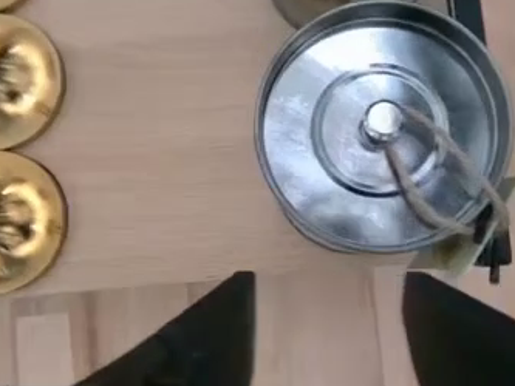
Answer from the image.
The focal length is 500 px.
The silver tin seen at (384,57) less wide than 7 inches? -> yes
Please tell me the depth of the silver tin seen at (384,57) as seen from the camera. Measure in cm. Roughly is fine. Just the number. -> 15
